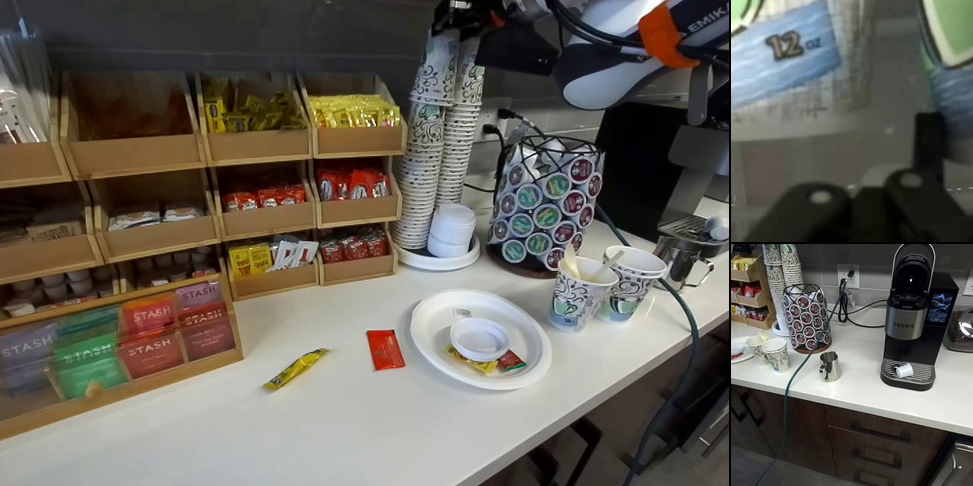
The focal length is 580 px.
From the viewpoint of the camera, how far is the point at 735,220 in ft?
1.174

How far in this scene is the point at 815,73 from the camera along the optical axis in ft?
0.536

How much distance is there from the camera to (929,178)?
0.125 m

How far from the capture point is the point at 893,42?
1.063ft

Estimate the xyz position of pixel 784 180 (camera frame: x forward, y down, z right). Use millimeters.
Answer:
(348, 34, -38)

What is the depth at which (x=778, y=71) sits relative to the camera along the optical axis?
162 millimetres

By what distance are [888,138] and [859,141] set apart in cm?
1.8

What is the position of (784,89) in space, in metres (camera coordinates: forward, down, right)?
(0.163, -0.009, -0.018)

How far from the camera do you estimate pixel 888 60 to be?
0.326 meters

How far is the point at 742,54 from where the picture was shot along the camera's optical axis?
0.535 feet

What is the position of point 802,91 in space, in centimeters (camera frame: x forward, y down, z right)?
(16.3, -0.8, -1.3)

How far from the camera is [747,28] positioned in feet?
0.531

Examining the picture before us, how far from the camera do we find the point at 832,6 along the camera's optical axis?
0.536ft
